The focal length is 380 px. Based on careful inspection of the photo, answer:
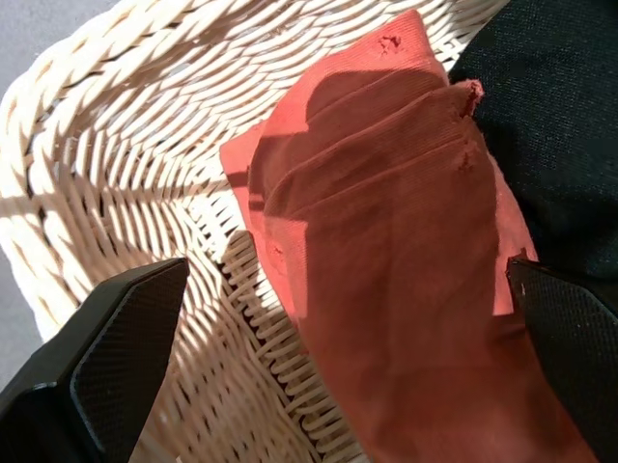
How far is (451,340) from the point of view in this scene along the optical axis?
3.18 inches

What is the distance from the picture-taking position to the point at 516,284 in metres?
0.07

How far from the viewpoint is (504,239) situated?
0.257 feet

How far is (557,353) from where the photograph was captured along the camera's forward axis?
0.206 ft

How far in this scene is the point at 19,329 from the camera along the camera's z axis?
0.54 meters

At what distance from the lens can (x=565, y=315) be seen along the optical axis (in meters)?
0.06

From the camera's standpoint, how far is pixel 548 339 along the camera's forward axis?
0.212ft

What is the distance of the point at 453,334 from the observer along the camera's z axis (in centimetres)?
8.1

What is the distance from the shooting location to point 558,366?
0.06 metres
